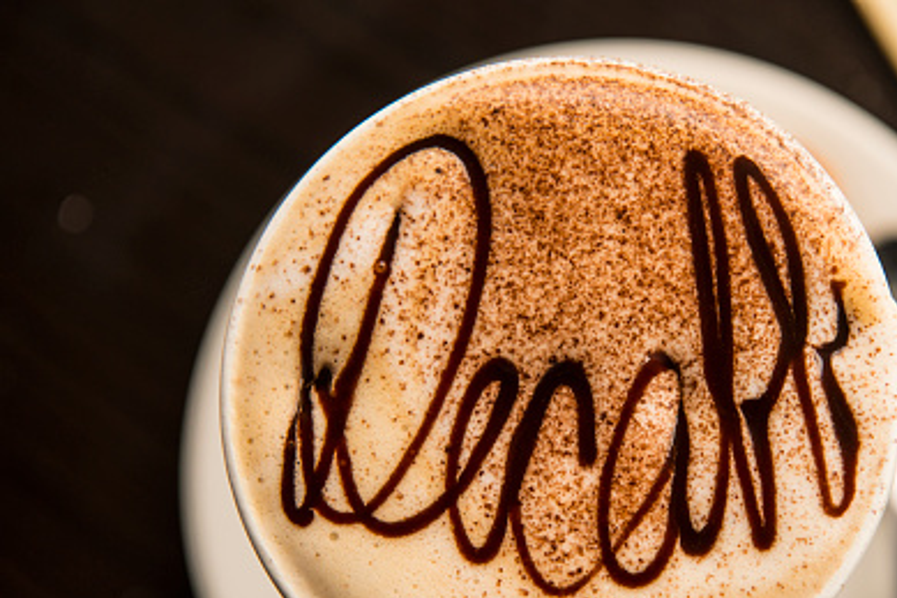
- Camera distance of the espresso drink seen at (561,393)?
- 8in
